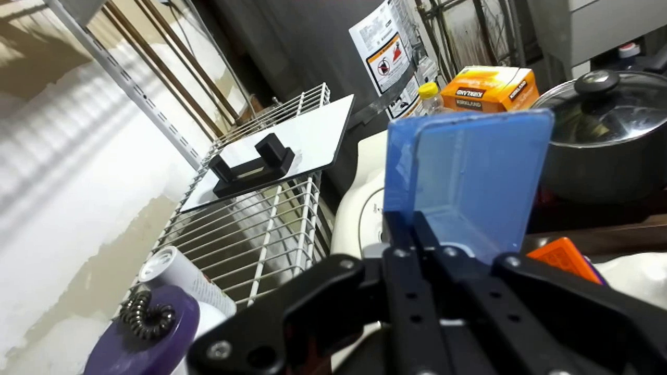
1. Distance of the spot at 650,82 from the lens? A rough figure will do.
0.53 m
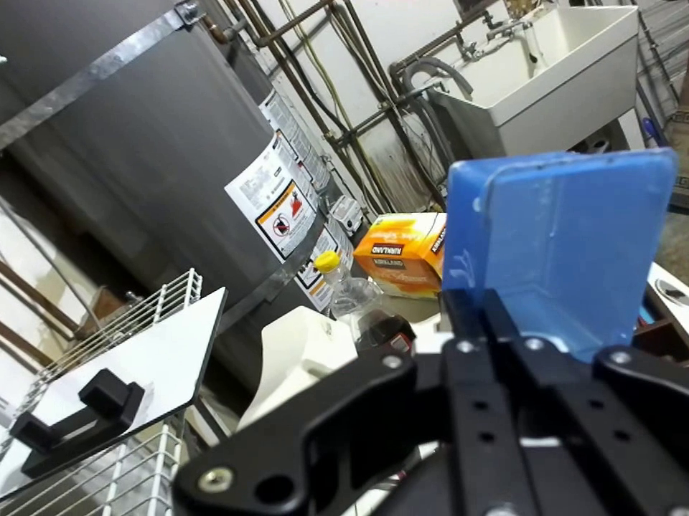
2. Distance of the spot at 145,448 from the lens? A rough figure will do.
0.53 m
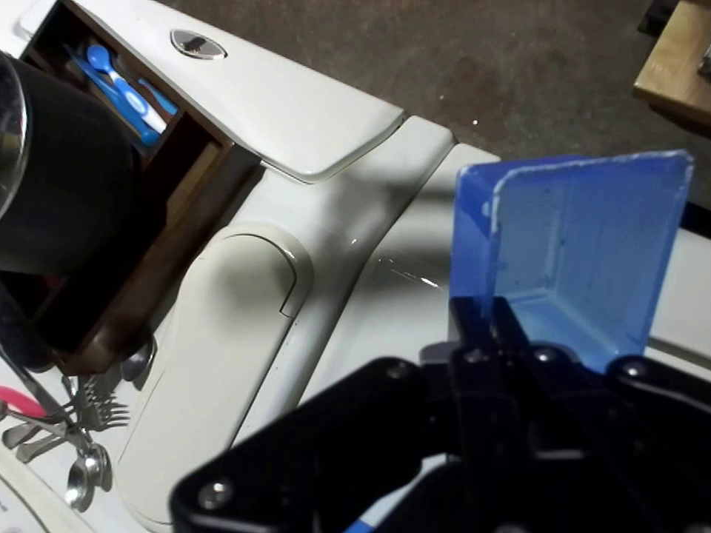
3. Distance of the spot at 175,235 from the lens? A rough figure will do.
0.53 m
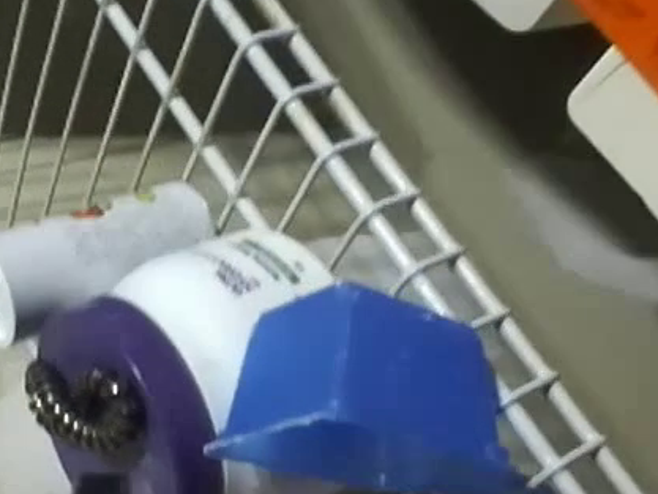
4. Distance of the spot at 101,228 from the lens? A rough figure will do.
0.42 m
